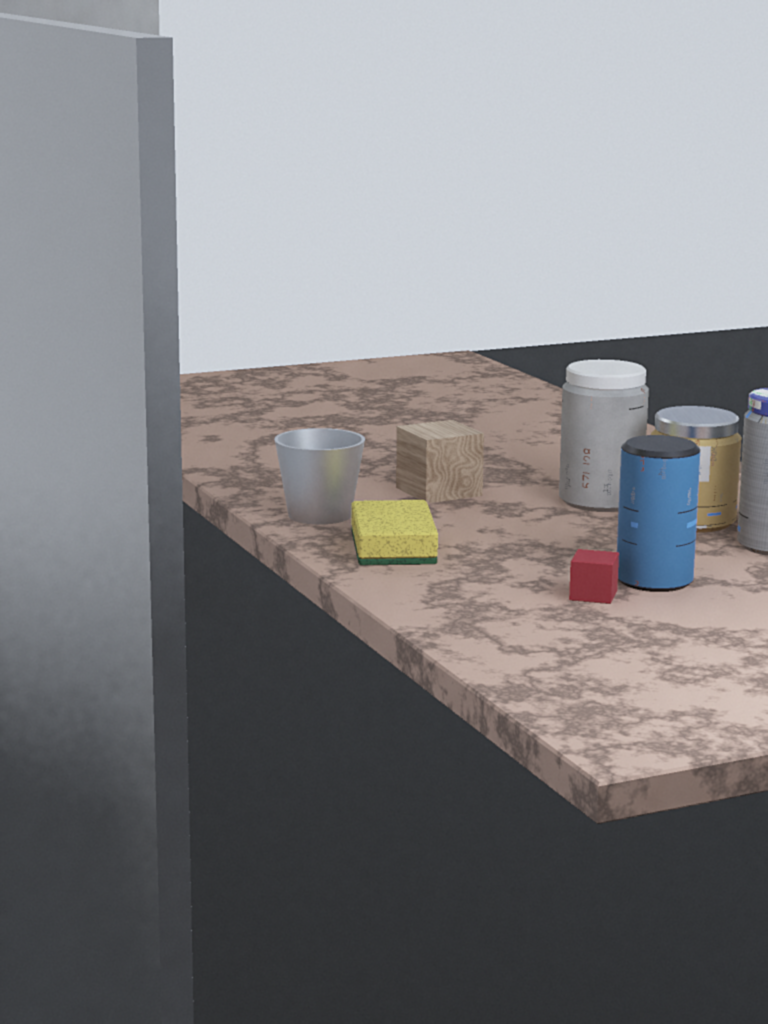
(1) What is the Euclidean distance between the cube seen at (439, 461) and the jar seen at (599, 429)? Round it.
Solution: 16 cm
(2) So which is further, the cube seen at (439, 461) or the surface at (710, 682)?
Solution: The cube seen at (439, 461)
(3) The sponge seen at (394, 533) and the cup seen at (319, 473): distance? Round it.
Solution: 14 cm
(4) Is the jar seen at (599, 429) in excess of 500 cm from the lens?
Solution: Nope
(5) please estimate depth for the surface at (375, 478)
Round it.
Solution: 201 cm
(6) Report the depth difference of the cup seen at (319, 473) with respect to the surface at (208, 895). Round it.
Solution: -107 cm
